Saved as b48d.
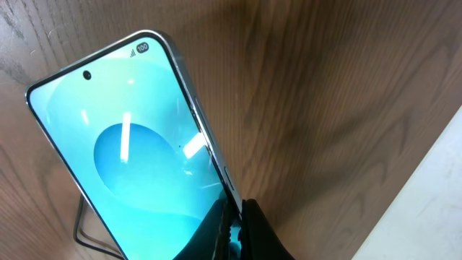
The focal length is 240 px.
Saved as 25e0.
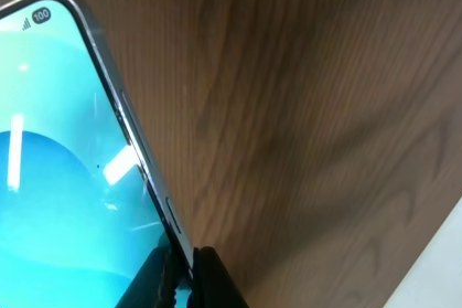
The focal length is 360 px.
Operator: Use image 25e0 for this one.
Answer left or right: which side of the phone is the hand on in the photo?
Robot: right
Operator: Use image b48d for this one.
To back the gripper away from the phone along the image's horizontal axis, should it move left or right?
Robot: right
